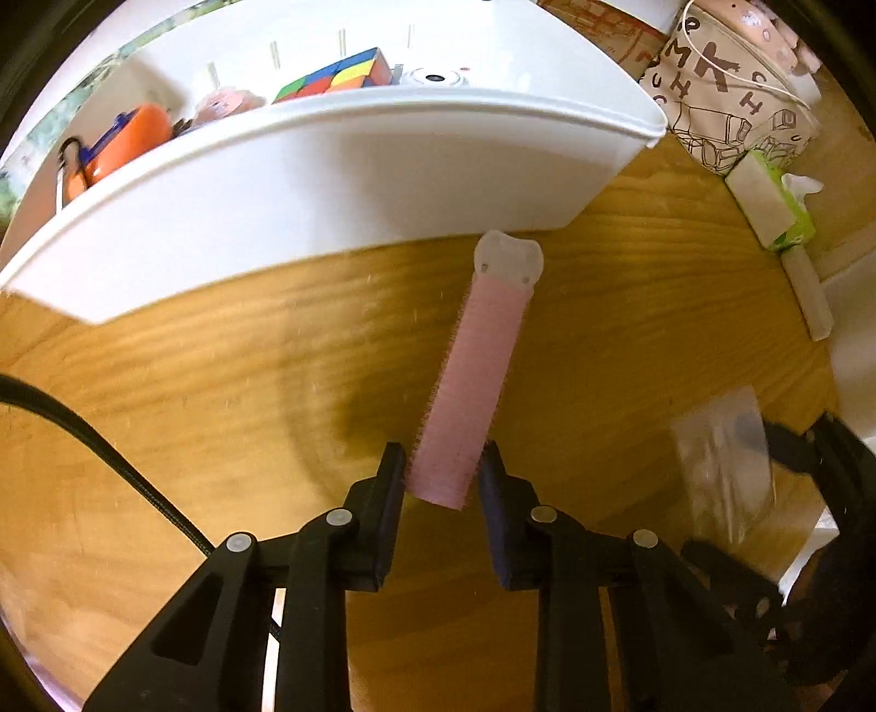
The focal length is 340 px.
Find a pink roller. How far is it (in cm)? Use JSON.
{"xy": [476, 373], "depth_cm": 10.8}
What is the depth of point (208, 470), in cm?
11.1
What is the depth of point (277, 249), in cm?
12.7
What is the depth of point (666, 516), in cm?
12.9
